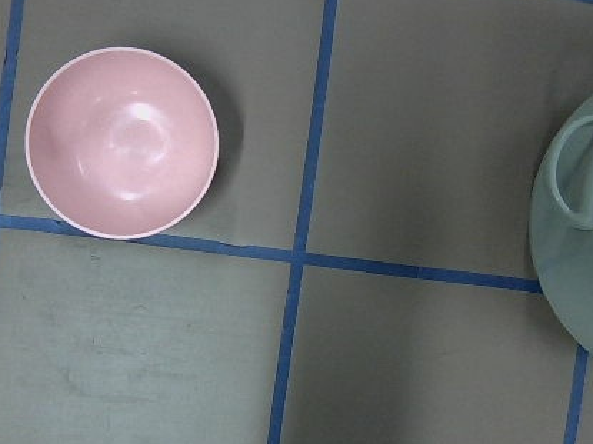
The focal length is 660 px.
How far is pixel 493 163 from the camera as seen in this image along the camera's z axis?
0.537 m

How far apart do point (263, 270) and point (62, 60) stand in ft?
0.752

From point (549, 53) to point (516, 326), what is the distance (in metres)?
0.223

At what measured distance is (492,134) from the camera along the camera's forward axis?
1.760 feet

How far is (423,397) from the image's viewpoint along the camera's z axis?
0.535 m

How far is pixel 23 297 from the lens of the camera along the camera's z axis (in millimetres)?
520

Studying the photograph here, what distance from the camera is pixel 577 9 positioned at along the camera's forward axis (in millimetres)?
539

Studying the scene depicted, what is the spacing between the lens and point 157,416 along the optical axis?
52.5 cm

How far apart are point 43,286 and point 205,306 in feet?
0.421

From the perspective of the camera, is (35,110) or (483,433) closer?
(35,110)

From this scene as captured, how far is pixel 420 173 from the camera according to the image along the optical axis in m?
0.534

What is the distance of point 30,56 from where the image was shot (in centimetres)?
51.9

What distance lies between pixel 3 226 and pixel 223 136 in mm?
187

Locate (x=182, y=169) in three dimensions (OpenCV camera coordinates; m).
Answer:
(-0.088, -0.041, 0.510)

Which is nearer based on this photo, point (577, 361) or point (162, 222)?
point (162, 222)

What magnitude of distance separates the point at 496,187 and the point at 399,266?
0.101m

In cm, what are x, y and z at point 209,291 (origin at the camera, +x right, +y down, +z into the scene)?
(-7.0, 5.6, 52.7)

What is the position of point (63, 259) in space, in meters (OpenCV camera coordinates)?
(-0.184, 0.029, 0.522)

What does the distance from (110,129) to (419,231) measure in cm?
25.7

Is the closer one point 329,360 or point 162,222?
point 162,222

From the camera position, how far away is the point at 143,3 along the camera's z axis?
20.57 inches
